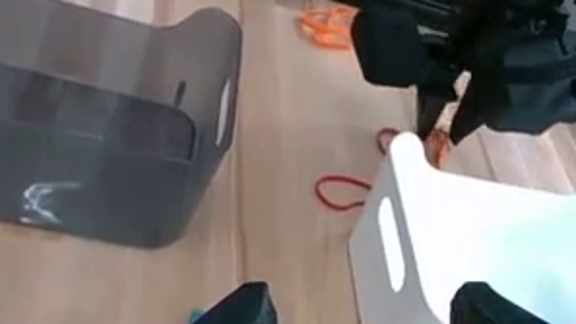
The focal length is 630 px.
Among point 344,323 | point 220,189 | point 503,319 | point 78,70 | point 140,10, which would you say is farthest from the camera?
point 140,10

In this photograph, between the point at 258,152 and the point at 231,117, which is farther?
the point at 258,152

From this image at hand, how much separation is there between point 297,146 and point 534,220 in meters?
0.17

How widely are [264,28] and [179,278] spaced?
0.891 feet

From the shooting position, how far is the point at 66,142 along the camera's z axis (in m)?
0.29

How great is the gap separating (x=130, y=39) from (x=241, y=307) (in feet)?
1.15

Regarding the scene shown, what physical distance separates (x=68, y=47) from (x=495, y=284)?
1.052 feet

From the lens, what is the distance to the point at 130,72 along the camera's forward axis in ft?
1.43

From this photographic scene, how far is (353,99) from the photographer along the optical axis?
20.53 inches

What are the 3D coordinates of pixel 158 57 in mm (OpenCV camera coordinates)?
(-84, -68, 424)

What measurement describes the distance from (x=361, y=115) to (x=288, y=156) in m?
0.09

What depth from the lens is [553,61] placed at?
14.87 inches

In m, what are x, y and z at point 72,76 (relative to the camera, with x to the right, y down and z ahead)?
(-0.142, -0.056, 0.430)

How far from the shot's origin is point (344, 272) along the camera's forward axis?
0.39 meters

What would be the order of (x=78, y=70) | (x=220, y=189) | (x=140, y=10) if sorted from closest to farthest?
(x=220, y=189), (x=78, y=70), (x=140, y=10)

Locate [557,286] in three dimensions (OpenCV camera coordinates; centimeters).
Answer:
(19.2, 8.8, 43.7)

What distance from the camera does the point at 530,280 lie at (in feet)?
1.42

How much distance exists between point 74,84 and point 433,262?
264 mm

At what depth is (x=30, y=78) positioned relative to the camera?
41.8cm

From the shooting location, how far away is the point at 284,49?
538 mm

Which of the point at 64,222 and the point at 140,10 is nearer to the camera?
the point at 64,222

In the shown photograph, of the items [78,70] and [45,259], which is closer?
[45,259]

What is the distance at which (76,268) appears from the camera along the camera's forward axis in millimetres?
334
